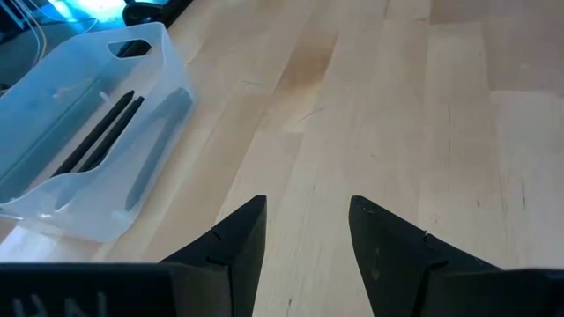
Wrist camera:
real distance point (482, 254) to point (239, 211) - 150 mm.
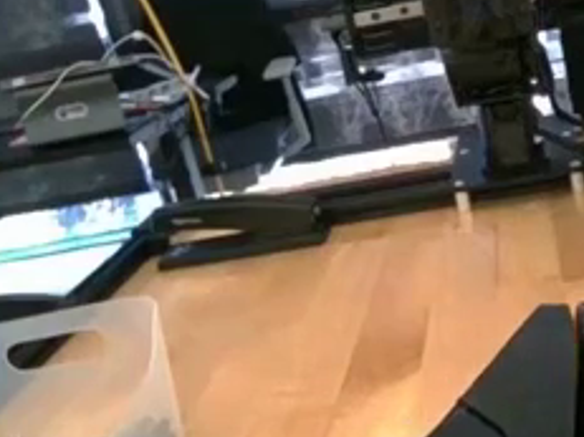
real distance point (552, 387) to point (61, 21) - 3494 mm.
